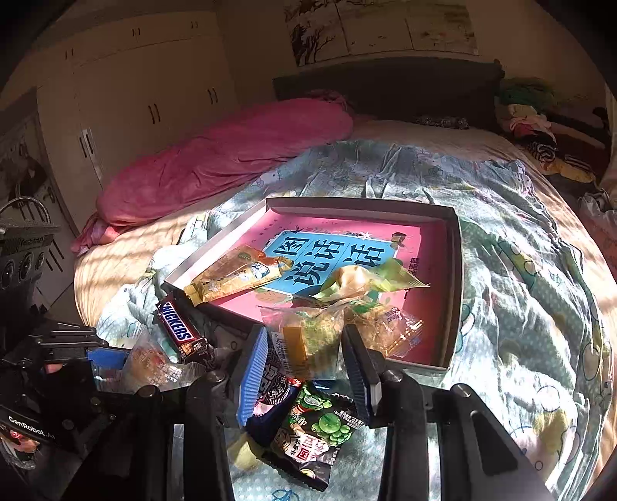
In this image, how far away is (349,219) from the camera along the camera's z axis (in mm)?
330

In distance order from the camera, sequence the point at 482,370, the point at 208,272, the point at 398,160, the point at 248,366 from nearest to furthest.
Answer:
the point at 248,366 → the point at 482,370 → the point at 208,272 → the point at 398,160

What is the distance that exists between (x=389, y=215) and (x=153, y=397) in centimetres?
31.9

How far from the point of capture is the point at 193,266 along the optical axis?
29.2cm

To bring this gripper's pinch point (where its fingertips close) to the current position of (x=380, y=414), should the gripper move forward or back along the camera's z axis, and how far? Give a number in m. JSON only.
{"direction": "back", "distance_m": 0.063}

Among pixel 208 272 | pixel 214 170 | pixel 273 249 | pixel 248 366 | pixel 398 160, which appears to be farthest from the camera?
pixel 214 170

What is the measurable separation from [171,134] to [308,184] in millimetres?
2342

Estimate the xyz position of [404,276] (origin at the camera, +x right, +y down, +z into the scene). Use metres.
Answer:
(0.088, 0.006, 0.198)

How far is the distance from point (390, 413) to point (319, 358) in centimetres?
5.1

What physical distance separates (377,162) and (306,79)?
2051 millimetres

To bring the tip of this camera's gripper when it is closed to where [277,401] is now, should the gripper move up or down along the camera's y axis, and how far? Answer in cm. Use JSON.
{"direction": "down", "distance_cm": 5.2}

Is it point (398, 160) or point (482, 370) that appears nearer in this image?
point (482, 370)

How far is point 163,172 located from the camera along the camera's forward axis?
0.613 m

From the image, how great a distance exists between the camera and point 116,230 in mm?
592

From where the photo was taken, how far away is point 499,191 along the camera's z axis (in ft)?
1.155

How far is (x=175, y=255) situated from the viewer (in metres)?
0.354

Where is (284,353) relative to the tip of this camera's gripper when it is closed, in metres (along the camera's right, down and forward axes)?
(-0.011, 0.005, -0.018)

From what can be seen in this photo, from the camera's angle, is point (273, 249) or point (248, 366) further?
point (273, 249)

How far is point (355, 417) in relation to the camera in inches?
4.66

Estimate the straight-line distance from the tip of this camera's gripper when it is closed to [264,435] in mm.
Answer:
85

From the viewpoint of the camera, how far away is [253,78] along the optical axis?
2053mm

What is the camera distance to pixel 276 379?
0.150 meters

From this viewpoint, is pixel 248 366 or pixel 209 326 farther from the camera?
pixel 209 326

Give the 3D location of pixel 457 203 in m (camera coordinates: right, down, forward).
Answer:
(0.258, -0.113, 0.332)

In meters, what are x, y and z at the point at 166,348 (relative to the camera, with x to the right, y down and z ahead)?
(-0.148, 0.084, 0.212)

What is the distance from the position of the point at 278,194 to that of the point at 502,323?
0.441 metres

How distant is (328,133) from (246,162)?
0.417m
